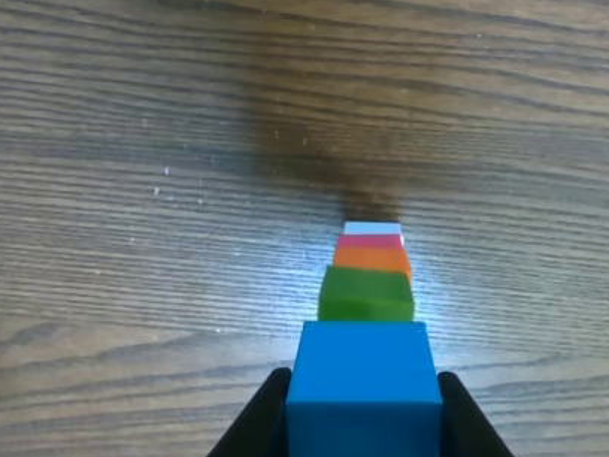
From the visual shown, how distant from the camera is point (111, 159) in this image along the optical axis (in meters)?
0.238

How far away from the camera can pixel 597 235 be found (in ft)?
0.704

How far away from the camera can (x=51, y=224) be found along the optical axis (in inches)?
9.77

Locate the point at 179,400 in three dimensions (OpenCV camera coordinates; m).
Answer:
(-0.064, 0.090, 0.259)

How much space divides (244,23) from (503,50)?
113mm

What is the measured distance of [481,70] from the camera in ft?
0.682

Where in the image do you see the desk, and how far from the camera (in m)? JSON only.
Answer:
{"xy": [64, 199], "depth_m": 0.245}

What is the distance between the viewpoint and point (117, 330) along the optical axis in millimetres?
255

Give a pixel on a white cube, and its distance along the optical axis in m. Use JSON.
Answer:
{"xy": [372, 227], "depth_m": 0.216}

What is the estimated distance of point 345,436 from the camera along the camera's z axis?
3.34 inches

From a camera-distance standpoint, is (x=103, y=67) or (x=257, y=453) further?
(x=103, y=67)

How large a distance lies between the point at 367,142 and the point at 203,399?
0.510 feet

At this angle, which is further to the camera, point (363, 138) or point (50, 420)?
point (50, 420)

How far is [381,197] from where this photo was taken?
0.224 meters

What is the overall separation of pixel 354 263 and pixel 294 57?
0.106 meters

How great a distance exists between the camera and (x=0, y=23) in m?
0.232

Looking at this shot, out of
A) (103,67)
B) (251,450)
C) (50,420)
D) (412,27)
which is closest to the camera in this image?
(251,450)

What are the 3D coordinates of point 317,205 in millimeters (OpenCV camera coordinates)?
(7, -11, 229)

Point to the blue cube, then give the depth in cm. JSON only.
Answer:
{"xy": [363, 393], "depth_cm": 8.5}
